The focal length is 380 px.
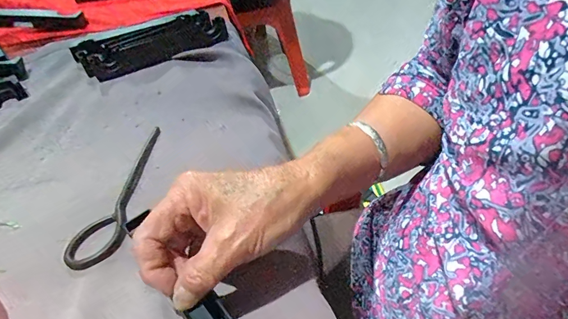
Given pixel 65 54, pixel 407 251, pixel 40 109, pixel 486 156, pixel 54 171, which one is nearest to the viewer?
pixel 486 156

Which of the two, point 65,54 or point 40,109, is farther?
point 65,54

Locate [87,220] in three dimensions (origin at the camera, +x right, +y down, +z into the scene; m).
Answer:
(-0.175, 0.055, 0.338)

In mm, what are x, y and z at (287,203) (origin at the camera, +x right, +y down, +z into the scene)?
(2, 28, 238)

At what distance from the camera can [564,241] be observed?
16.8 cm

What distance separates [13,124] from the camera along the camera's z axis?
0.461m

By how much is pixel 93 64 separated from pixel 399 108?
421 millimetres

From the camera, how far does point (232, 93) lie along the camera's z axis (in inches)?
18.46

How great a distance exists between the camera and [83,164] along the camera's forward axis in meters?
0.404

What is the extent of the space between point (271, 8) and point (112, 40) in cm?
82.0

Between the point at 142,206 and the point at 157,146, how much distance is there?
6.8 cm

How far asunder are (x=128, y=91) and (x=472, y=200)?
43.0 cm

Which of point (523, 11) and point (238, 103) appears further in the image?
point (238, 103)

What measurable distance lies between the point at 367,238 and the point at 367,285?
1.97 inches

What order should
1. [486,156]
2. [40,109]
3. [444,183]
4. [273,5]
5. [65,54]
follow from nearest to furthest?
[486,156]
[444,183]
[40,109]
[65,54]
[273,5]

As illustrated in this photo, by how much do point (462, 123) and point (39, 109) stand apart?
486 mm

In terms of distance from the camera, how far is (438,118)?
0.323 m

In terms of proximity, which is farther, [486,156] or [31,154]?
[31,154]

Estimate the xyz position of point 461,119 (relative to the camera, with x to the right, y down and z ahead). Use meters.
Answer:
(0.114, -0.026, 0.247)

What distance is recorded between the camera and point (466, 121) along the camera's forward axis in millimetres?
241

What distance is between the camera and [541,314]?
190 mm

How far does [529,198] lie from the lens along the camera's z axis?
7.55 inches

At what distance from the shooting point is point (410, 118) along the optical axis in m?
0.321
